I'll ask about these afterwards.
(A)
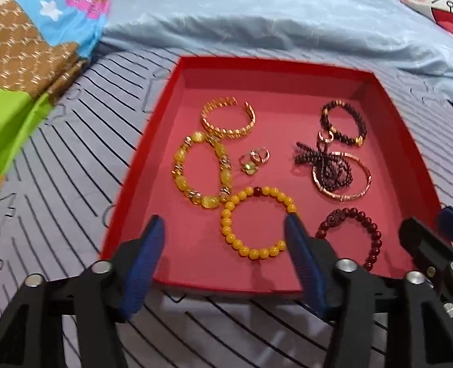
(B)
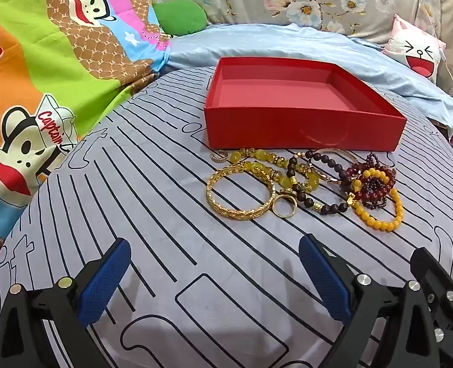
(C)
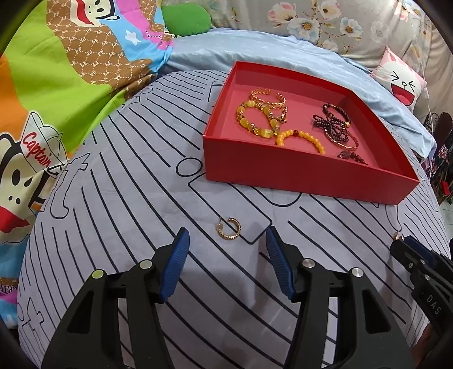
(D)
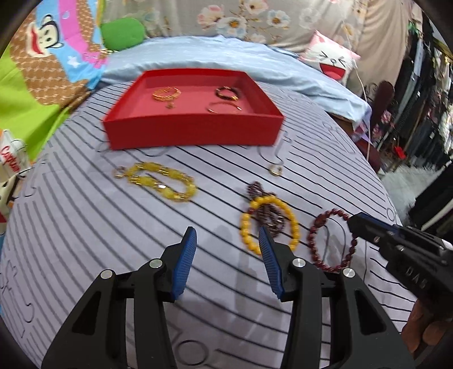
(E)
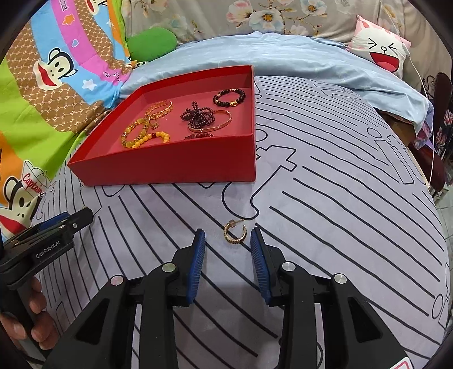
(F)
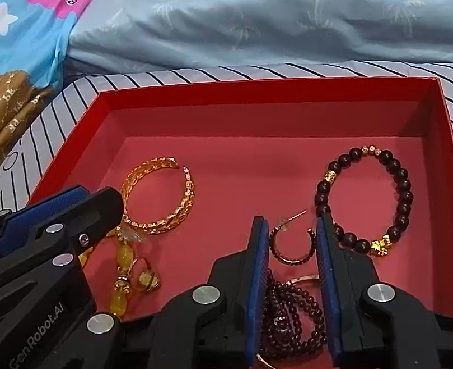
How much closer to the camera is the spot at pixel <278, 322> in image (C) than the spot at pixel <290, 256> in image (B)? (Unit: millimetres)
48 mm
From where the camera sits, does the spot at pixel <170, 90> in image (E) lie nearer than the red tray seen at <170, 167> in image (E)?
nope
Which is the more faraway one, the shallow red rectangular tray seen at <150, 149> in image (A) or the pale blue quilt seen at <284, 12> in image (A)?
the pale blue quilt
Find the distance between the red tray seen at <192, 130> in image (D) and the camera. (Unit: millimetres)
207 mm
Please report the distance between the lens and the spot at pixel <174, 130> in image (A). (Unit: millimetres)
255 mm
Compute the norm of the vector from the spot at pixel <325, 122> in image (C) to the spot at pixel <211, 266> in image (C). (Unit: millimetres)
244 mm
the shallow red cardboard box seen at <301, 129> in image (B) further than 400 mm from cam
nope
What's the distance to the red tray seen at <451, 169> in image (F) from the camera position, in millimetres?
133 mm
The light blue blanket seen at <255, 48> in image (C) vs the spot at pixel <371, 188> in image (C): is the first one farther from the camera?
yep
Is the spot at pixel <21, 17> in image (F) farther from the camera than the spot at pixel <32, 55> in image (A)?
yep
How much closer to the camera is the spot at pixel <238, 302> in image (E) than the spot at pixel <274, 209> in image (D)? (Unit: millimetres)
77 mm
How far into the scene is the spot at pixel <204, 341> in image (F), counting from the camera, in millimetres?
73 mm
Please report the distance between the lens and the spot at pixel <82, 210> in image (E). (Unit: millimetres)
144 mm
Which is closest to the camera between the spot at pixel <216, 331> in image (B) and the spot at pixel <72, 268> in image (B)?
the spot at pixel <216, 331> in image (B)
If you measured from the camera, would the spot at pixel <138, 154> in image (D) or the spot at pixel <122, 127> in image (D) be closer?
the spot at pixel <122, 127> in image (D)
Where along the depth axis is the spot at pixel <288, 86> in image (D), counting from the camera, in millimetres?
532 mm
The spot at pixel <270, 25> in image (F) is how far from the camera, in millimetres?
331 mm
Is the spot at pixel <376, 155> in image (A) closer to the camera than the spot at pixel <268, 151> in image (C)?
nope
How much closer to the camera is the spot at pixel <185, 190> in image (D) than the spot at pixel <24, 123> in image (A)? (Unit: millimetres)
95 mm
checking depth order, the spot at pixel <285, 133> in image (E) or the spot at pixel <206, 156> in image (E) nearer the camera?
the spot at pixel <206, 156> in image (E)
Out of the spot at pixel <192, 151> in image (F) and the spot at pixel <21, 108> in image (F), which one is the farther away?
the spot at pixel <21, 108> in image (F)
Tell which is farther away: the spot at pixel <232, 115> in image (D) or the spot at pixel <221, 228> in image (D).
the spot at pixel <232, 115> in image (D)
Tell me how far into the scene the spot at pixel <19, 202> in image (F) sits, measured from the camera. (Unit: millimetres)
289 mm
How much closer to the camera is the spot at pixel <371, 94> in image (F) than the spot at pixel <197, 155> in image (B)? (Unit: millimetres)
36 mm
